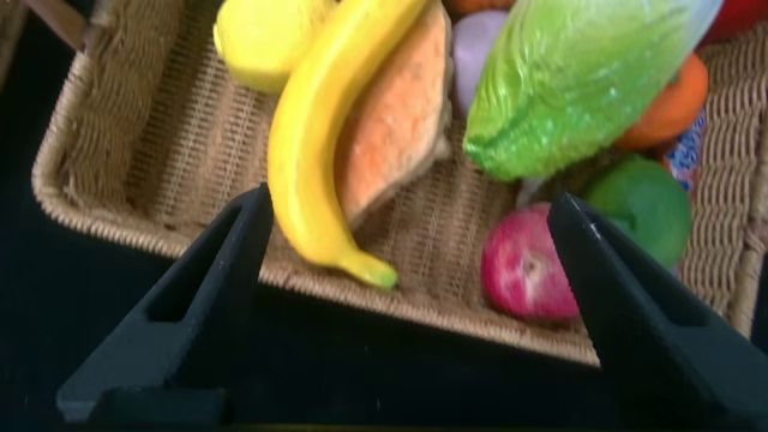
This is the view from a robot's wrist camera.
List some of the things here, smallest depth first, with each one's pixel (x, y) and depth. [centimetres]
1. green lettuce: [562, 81]; 17.8 cm
2. yellow banana: [315, 103]; 19.4 cm
3. yellow lemon: [261, 42]; 20.9 cm
4. orange bread slice: [394, 132]; 21.7 cm
5. green lime: [641, 198]; 22.6 cm
6. orange fruit: [677, 107]; 24.4 cm
7. wicker basket: [149, 135]; 25.2 cm

